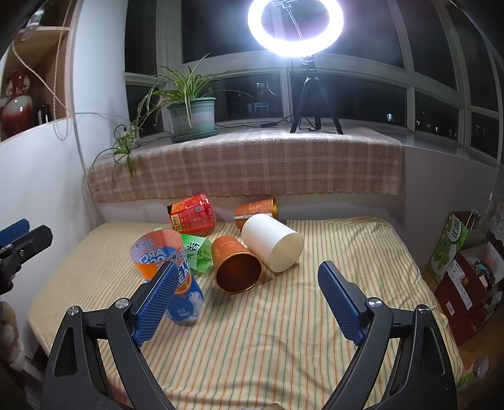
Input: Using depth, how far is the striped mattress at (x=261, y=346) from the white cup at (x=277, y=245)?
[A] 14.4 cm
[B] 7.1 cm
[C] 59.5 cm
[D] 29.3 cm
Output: [A]
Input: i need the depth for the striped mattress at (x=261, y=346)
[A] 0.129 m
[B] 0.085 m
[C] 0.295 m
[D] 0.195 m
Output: [D]
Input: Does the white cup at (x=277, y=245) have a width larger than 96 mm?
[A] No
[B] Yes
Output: [A]
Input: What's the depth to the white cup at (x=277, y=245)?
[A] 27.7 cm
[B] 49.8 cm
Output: [A]
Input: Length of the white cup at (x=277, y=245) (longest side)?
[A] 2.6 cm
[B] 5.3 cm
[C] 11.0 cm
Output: [C]
